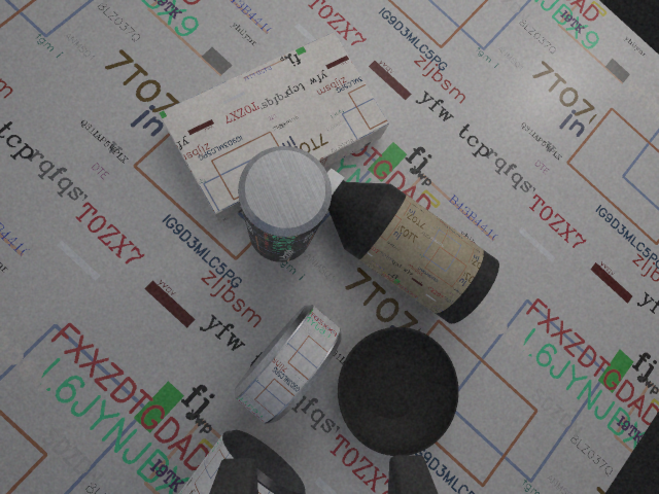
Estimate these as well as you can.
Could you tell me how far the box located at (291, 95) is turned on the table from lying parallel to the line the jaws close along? Approx. 30°
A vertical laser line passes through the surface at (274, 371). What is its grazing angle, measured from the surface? Approx. 79°
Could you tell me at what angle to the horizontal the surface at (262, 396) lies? Approx. 38°
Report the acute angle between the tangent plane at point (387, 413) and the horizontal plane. Approx. 2°
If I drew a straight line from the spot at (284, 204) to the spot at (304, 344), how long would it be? Approx. 97 millimetres
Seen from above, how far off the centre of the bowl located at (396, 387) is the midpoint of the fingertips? Approx. 89 millimetres
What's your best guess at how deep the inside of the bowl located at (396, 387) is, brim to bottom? Approx. 22 millimetres
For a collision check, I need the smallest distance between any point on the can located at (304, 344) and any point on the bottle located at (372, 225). Approx. 52 millimetres
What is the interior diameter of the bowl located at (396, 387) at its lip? Approx. 95 millimetres
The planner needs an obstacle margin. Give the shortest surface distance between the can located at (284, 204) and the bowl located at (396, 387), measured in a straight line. Approx. 84 millimetres
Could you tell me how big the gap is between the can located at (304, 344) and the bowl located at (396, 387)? Approx. 17 millimetres
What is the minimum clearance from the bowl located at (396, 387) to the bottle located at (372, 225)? Approx. 18 millimetres
